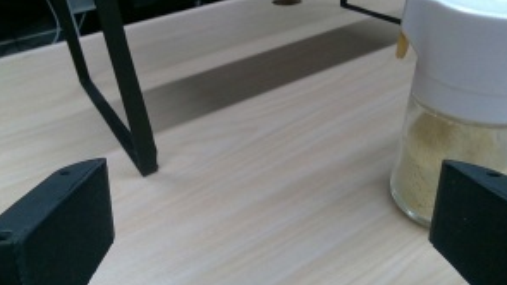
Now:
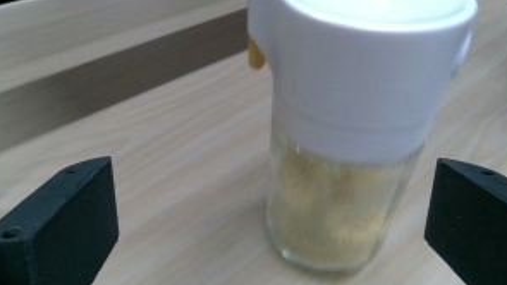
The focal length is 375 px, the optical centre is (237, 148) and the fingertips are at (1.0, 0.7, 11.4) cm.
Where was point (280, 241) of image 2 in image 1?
[407, 202]
